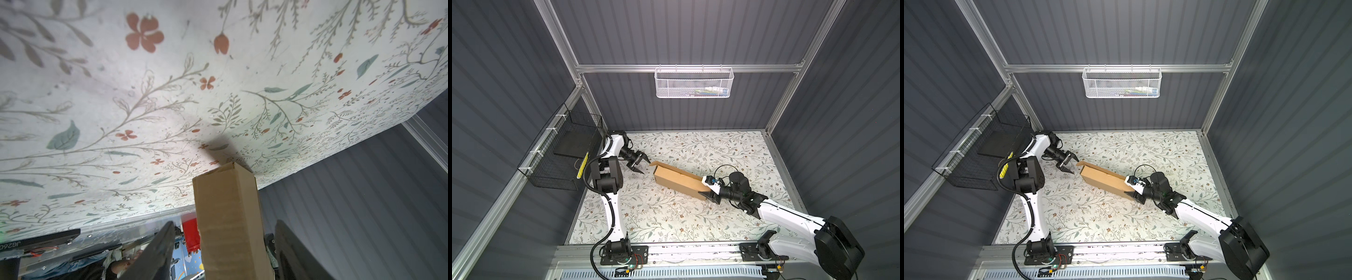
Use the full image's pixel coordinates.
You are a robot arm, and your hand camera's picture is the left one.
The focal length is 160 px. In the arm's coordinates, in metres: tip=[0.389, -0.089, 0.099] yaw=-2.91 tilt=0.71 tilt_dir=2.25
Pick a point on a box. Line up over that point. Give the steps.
Box: at (227, 213)
Going straight down, the gripper lands at: (187, 115)
Offset right in the picture ≈ 0.010 m
Offset up in the picture ≈ -0.060 m
Picture right, in the arm's axes = (cos(yaw), sin(yaw)) = (cos(-2.91), sin(-2.91)) = (-0.973, -0.230)
Picture up, in the arm's axes = (-sin(yaw), cos(yaw)) = (0.230, -0.973)
Move = offset right × picture right + offset up × picture up = 0.010 × (-0.973, -0.230) + (-0.060) × (0.230, -0.973) = (-0.024, 0.056) m
New position = tip + move = (0.389, -0.089) + (-0.024, 0.056) = (0.365, -0.033) m
Length of the move = √((-0.024)² + 0.056²) = 0.061 m
Lined up to begin with (within 0.02 m)? 0.061 ≥ 0.02, so no
